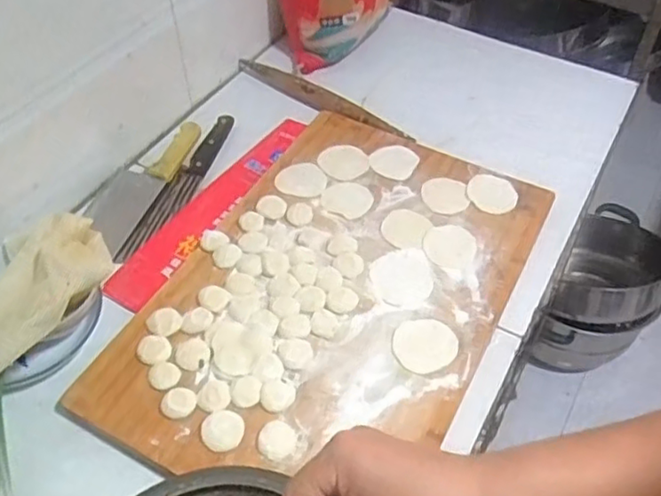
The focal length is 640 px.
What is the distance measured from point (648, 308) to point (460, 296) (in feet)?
2.624

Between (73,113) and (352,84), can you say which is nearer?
(73,113)

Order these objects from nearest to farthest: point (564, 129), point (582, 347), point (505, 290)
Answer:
point (505, 290) < point (564, 129) < point (582, 347)

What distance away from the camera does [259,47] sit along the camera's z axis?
113.8 cm

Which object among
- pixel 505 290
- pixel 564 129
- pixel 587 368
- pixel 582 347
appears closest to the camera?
pixel 505 290

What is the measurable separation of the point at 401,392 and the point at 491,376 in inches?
5.13

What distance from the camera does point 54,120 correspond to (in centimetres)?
82.2

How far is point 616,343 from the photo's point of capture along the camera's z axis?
140.2cm

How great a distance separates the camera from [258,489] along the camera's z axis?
528 mm

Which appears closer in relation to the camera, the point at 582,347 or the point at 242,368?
the point at 242,368

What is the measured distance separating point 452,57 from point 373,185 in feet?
1.311

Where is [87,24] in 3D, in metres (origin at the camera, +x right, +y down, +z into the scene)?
(-0.317, -0.291, 0.837)

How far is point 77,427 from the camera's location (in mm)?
689

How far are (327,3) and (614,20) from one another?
0.914 metres

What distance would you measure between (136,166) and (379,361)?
48.2 cm

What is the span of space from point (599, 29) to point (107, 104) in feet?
4.287

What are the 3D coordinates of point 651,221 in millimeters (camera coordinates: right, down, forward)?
(1048, -85, 2093)

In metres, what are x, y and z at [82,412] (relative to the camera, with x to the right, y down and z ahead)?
(-0.260, 0.172, 0.672)

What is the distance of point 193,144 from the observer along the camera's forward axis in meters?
0.964

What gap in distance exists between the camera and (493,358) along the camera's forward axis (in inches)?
30.08

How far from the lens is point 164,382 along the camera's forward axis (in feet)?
2.255

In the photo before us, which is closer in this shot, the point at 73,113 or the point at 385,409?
the point at 385,409

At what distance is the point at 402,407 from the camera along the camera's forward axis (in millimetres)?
679
